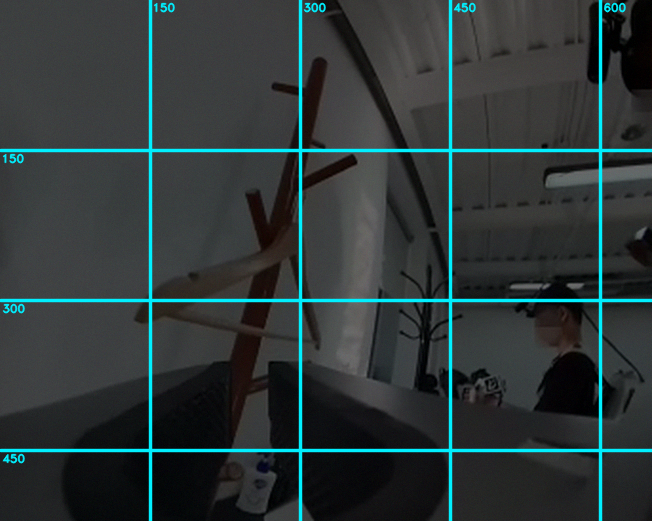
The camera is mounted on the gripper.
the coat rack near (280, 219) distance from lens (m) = 0.4
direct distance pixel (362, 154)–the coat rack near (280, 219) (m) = 1.2
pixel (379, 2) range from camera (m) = 1.2
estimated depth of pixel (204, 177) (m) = 0.6
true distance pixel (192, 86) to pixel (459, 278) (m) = 5.2
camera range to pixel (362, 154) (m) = 1.5
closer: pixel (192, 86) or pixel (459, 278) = pixel (192, 86)
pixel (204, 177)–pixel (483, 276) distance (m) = 5.1
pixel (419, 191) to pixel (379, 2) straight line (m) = 1.7
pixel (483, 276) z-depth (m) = 4.8
